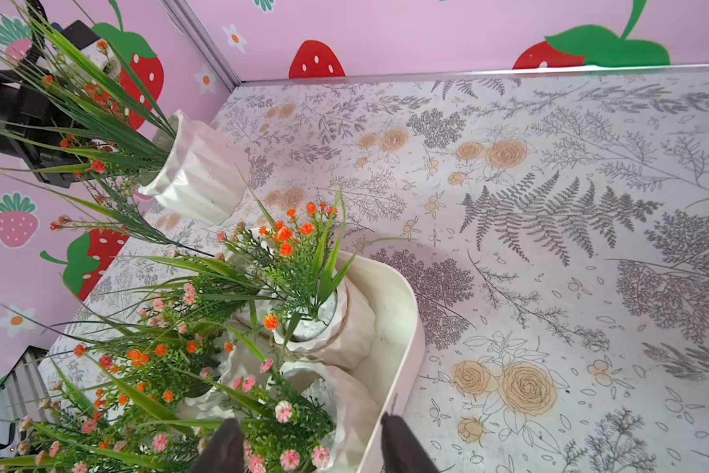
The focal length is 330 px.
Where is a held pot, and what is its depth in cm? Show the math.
Position in the image: (198, 169)
Edge pixels: (179, 214), (219, 131)
Size in the image = sqrt((219 - 179)^2 + (214 - 131)^2) = 92 px
Physical size: about 8.2 cm
Depth = focal length * physical size / size in the image = 330 * 8.2 / 92 = 29.4 cm
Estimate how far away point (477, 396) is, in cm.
28.2
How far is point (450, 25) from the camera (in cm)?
44.4
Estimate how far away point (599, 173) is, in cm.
31.7
